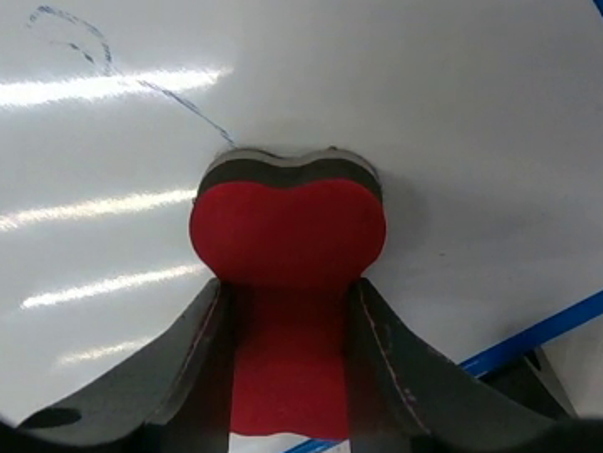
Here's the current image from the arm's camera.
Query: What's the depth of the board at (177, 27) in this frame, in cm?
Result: about 13.4 cm
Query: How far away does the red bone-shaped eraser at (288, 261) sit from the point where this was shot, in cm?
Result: about 13.5 cm
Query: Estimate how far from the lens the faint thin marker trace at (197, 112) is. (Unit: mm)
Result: about 142 mm
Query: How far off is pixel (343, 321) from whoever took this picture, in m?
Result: about 0.142 m
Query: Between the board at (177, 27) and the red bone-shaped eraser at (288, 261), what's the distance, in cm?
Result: about 5.3 cm
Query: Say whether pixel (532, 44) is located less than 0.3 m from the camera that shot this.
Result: yep
